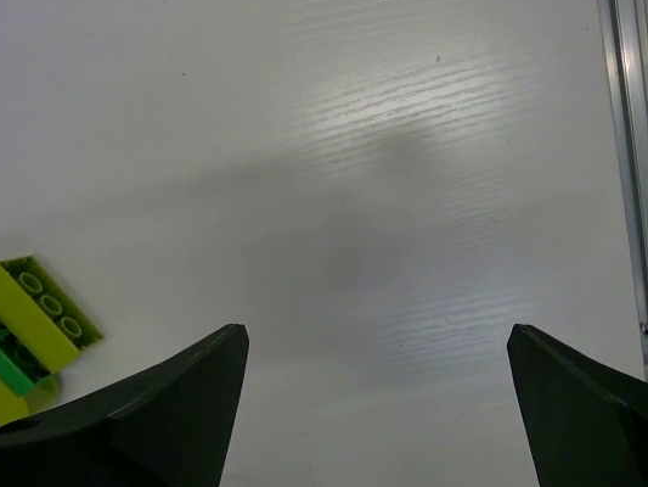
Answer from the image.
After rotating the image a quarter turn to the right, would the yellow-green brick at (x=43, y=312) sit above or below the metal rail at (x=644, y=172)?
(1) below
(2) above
2
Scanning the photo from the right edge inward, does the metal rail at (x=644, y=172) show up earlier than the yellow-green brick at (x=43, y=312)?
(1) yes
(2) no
1
